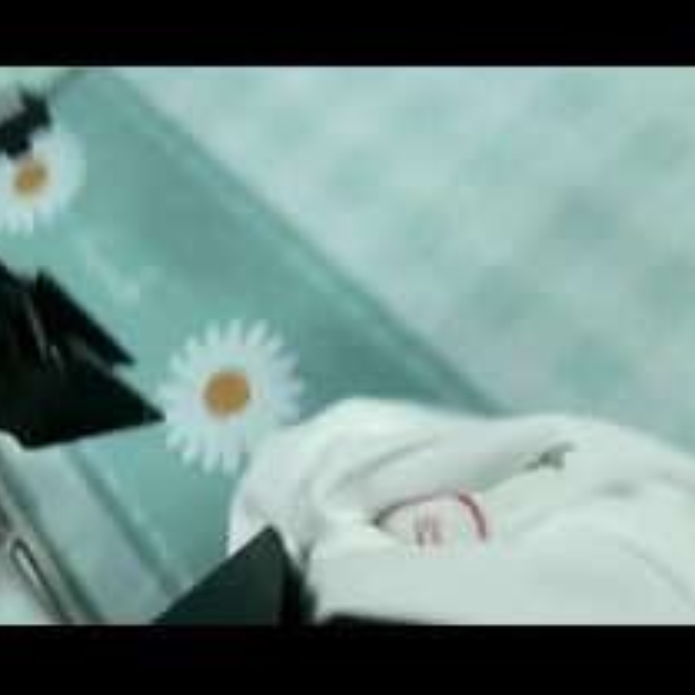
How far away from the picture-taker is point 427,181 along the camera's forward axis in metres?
0.581

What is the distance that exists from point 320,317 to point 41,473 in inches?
10.34

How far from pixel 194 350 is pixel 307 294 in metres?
0.100

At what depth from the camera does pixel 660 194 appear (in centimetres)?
52.1

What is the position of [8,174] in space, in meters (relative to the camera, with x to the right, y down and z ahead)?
(-0.324, -0.165, 0.721)

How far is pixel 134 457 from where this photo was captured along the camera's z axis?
0.584 metres

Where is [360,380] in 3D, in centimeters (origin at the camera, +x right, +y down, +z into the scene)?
(0.9, 2.4, 54.2)

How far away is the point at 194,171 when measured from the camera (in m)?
0.653

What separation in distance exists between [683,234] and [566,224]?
7.2cm

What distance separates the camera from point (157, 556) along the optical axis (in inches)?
21.29

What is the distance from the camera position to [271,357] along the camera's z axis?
0.571m

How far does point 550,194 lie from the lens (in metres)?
0.547

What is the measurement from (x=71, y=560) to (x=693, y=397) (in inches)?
17.68

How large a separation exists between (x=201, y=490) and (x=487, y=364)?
223 mm

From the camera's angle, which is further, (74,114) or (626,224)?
(74,114)

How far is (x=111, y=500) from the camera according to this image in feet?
1.883

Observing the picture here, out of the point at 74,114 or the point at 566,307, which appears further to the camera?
the point at 74,114

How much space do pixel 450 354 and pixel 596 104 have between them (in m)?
0.208

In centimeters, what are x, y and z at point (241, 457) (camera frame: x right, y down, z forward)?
(-7.8, 8.0, 54.9)

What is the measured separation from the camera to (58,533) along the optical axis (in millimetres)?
573
